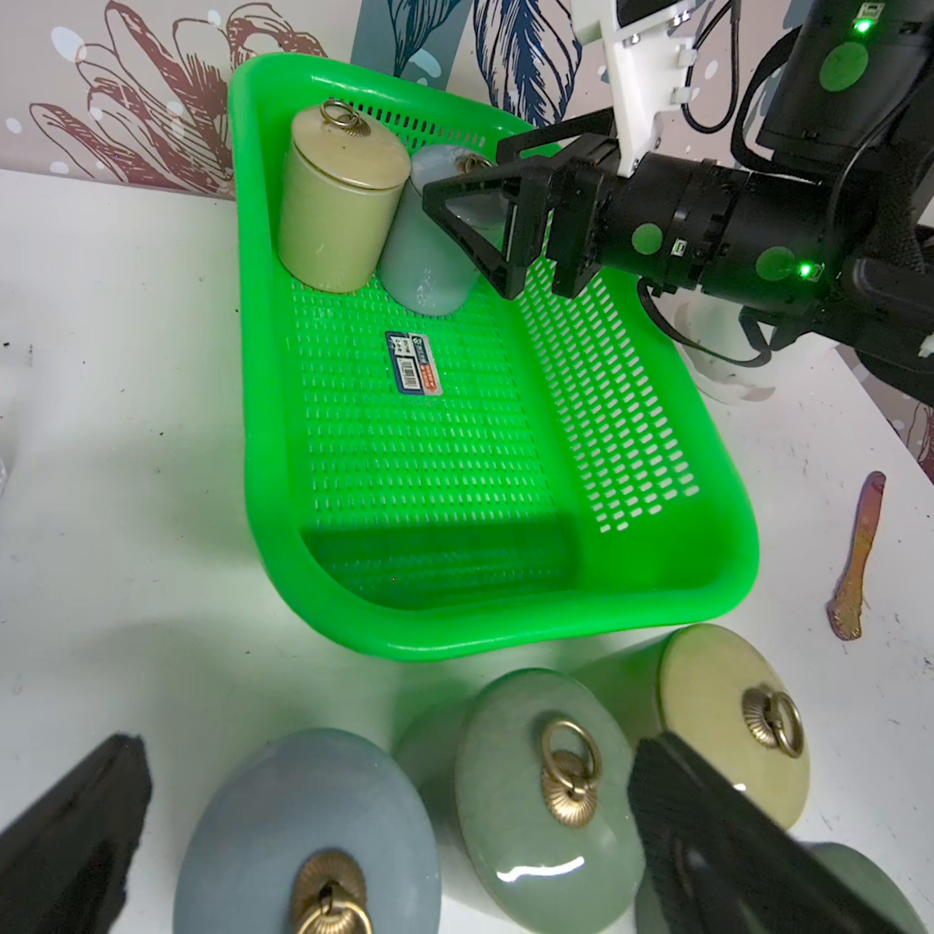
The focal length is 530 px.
Query: Estimate the straight-line distance from the gripper tips to the green basket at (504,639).
Result: It measures 11.4 cm.
